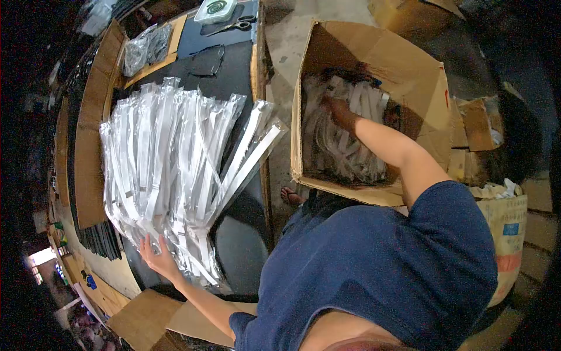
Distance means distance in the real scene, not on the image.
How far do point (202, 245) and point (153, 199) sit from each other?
22.1 cm

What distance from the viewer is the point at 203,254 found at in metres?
0.52

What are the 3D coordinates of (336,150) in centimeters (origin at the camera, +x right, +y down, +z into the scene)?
(15.5, -7.6, 59.6)

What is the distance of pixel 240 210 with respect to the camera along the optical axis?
0.53 meters

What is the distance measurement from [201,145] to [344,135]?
1.521 feet

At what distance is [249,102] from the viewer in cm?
50.3

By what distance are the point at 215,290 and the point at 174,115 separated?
647mm

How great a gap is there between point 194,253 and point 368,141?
2.081 ft

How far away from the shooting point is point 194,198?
1.580 feet

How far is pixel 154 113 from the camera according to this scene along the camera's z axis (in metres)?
0.41

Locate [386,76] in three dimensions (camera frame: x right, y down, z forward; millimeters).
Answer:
(369, -376, 547)

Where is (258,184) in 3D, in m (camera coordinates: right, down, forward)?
(-0.094, 0.032, 0.523)

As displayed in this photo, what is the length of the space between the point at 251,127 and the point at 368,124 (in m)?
0.32

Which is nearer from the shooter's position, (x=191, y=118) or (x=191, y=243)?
(x=191, y=118)

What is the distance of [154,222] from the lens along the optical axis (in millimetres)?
423

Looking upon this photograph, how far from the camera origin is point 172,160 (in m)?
0.46

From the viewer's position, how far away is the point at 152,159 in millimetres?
412

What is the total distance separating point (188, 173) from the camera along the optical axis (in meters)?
0.47

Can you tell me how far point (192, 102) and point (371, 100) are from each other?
0.59m
